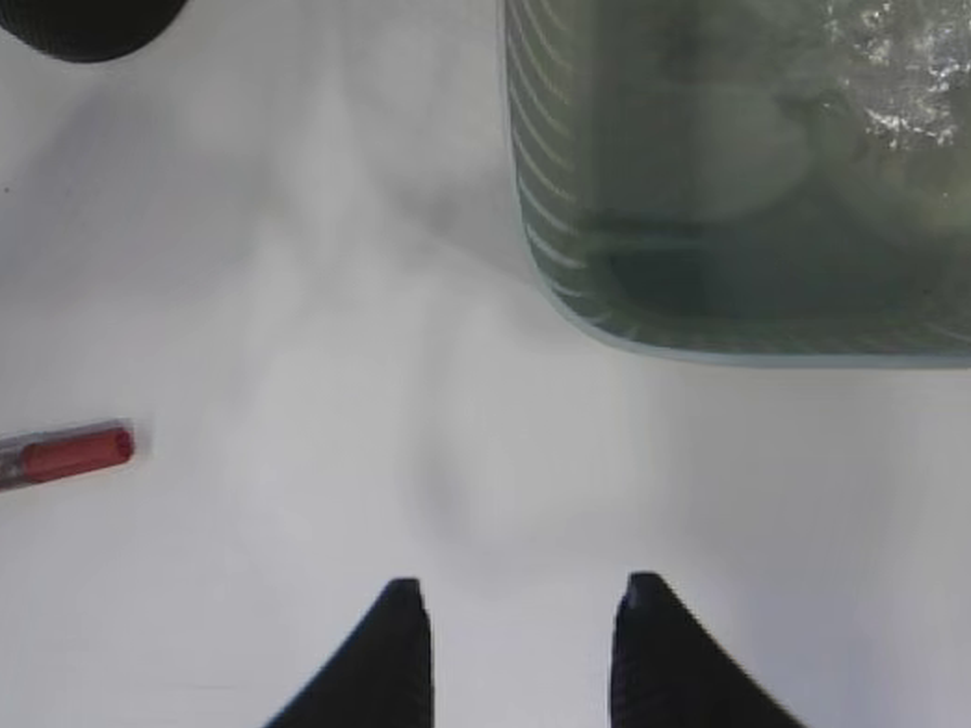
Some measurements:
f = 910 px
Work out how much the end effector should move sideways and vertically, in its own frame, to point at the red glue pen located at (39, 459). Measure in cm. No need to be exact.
In the gripper frame, pointing the fingers straight at the red glue pen located at (39, 459) calls for a shift of 16 cm to the left and 7 cm down.
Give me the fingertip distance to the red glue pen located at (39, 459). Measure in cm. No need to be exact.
Measured at the fingertips, my distance to the red glue pen located at (39, 459) is 24 cm.
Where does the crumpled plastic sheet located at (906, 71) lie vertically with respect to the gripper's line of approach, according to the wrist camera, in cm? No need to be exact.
According to the wrist camera, the crumpled plastic sheet located at (906, 71) sits relative to the claw's center line at 5 cm up.
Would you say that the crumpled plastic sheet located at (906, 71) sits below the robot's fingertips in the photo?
No.
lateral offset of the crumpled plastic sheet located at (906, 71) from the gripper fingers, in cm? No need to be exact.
The left-right offset of the crumpled plastic sheet located at (906, 71) with respect to the end effector is 12 cm to the right.
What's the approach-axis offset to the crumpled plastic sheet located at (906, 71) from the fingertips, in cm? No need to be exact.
The fingertips would draw level with the crumpled plastic sheet located at (906, 71) after a forward move of 19 cm.
